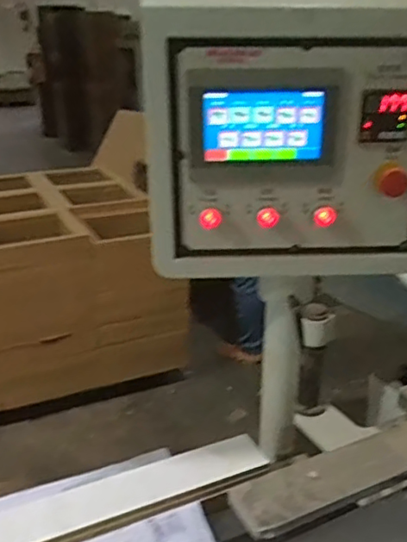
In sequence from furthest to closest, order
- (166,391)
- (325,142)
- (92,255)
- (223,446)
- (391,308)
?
(166,391), (92,255), (391,308), (223,446), (325,142)

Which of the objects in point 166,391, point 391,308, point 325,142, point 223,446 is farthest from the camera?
point 166,391

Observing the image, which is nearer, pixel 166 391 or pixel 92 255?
pixel 92 255

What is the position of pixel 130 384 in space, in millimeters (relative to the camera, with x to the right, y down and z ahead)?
(-313, 490, 2499)

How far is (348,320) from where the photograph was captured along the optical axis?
140.1 cm

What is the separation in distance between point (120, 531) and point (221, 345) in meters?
1.803

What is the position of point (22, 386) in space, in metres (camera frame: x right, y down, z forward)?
(-0.742, 0.475, 2.401)

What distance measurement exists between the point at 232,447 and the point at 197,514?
0.120 m

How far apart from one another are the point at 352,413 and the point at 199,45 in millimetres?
1961

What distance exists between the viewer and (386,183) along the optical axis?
77.4 cm

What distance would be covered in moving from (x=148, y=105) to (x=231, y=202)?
0.168 meters

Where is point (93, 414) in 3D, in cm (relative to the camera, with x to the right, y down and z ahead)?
(-46.2, 60.2, 244.3)

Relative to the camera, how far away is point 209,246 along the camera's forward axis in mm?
826

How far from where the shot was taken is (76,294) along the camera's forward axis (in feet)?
7.611

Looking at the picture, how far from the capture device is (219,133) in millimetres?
778

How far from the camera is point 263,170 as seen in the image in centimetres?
79.4

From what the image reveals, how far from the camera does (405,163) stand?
777 mm

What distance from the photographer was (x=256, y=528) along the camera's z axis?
2.417 ft

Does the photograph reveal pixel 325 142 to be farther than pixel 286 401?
No

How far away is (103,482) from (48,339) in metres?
1.600

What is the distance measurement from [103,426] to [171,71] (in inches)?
77.33

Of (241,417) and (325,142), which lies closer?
(325,142)

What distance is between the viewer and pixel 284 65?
74.3cm
